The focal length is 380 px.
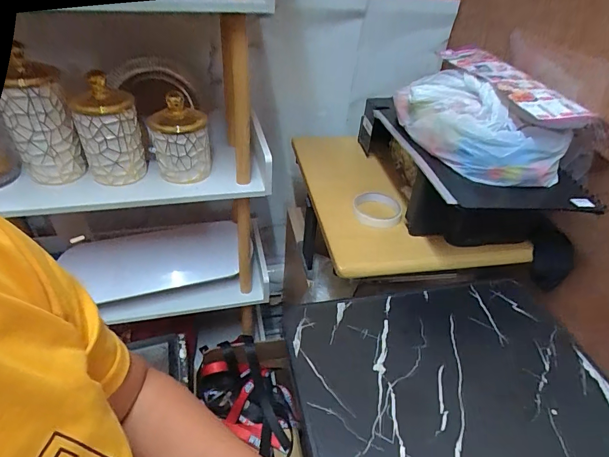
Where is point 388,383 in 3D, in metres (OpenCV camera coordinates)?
(0.104, 0.191, 0.471)

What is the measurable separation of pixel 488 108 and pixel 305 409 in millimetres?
511

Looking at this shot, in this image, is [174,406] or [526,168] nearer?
[174,406]

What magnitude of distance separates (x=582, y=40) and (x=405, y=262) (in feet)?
1.577

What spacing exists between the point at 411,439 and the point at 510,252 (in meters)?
0.372

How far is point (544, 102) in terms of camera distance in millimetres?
564

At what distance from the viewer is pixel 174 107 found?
732mm

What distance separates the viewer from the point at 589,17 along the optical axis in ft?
2.105

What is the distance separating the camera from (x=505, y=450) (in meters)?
0.419

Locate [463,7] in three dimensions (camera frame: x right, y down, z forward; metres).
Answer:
(0.389, -0.539, 0.937)

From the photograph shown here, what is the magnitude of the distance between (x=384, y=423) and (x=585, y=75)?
2.068 feet

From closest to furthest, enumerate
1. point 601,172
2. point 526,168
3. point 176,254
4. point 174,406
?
point 174,406
point 526,168
point 601,172
point 176,254

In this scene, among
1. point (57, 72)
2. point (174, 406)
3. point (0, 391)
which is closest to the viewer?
point (0, 391)

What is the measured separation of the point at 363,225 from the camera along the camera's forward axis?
2.215 feet

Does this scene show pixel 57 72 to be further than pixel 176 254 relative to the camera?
No

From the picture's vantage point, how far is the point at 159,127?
0.717 m

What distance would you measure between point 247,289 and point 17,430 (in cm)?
76.2

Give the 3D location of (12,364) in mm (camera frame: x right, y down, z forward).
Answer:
(-151, 70, 198)

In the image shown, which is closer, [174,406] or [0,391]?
[0,391]

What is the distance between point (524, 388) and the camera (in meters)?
0.479

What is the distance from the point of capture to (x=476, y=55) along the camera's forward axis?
74.7 centimetres

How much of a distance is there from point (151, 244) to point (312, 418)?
2.176ft

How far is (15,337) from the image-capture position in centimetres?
20.8
